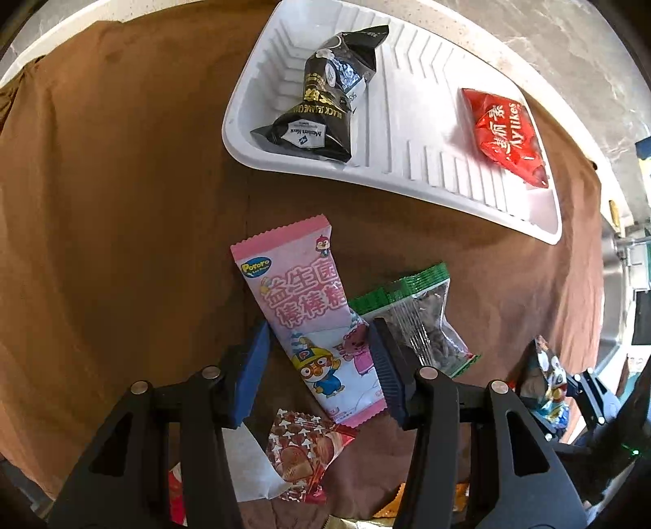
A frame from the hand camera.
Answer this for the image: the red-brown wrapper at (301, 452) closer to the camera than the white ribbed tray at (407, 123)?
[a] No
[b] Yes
b
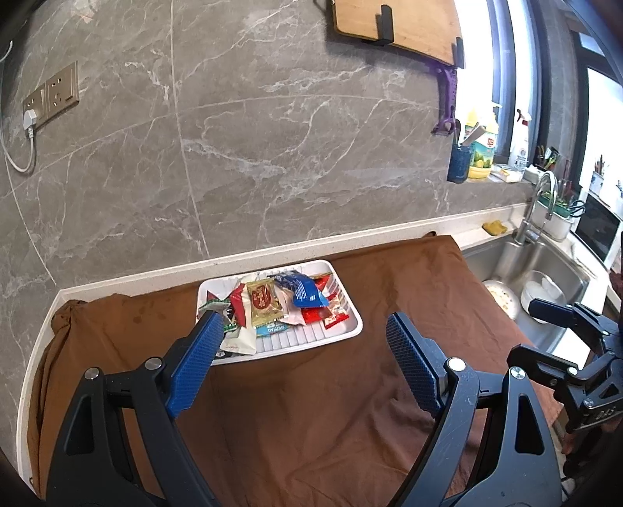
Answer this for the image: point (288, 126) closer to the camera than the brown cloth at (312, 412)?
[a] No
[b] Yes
a
